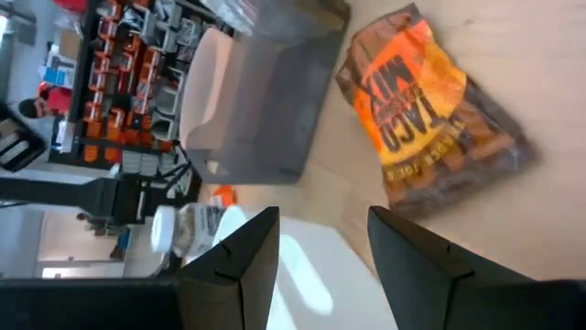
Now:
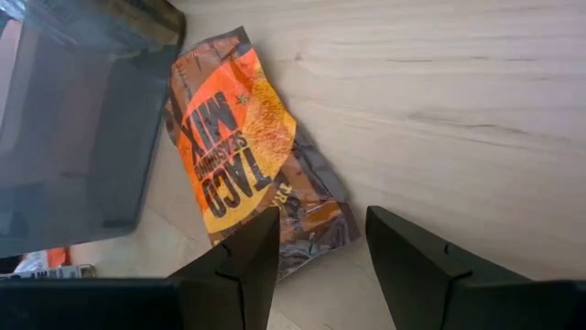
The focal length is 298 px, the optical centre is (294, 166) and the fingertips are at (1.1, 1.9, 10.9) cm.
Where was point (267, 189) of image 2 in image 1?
[441, 127]
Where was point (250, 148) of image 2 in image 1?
[426, 96]
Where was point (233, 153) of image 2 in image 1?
[411, 101]
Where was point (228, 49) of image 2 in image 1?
[402, 21]
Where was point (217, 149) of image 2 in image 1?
[396, 99]
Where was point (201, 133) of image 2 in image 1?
[381, 87]
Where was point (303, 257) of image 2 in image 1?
[472, 182]
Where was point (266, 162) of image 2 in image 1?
[441, 106]
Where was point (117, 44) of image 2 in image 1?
[295, 33]
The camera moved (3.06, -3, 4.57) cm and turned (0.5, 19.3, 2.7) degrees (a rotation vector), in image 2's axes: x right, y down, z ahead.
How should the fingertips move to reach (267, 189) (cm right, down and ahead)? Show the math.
Same point in image 1: (441, 127)
Lens distortion: small
Without the rotation = (441, 127) rotated by (-0.5, -19.3, -2.7) degrees = (329, 129)
Disparity in x = 329 - 267 = 62 px
Pixels from centre = 329 - 294 = 35 px
Depth = (focal length * move right - pixels from centre * move ahead) / disparity = (298 * 3.06 - 35 * 4.57) / 62 = (911.88 - 159.95) / 62 = 751.93 / 62 = 12.1 cm
Right of the camera = (x - centre x) * depth / focal length = (267 - 294) * 12.1 / 298 = -1.1 cm
Down from the camera = (y - centre y) * depth / focal length = (189 - 166) * 12.1 / 298 = 0.9 cm
From the fingertips = (right, down, depth) - fingertips = (-1.1, 0.9, 12.1) - (1.1, 1.9, 10.9) = (-2.2, -1.0, 1.2) cm
Would the fingertips close on that exact spot? maybe
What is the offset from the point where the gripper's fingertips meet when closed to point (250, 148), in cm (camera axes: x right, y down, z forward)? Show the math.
Same point in image 1: (426, 96)
Lens distortion: small
Without the rotation = (426, 96) rotated by (-0.5, -19.3, -2.7) degrees = (315, 101)
Disparity in x = 315 - 250 = 65 px
Pixels from centre = 315 - 294 = 21 px
Depth = (focal length * move right - pixels from centre * move ahead) / disparity = (298 * 3.06 - 21 * 4.57) / 65 = (911.88 - 95.97) / 65 = 815.91 / 65 = 12.6 cm
Right of the camera = (x - centre x) * depth / focal length = (250 - 294) * 12.6 / 298 = -1.9 cm
Down from the camera = (y - centre y) * depth / focal length = (148 - 166) * 12.6 / 298 = -0.8 cm
From the fingertips = (right, down, depth) - fingertips = (-1.9, -0.8, 12.6) - (1.1, 1.9, 10.9) = (-3.0, -2.7, 1.7) cm
Would the fingertips close on that exact spot? no
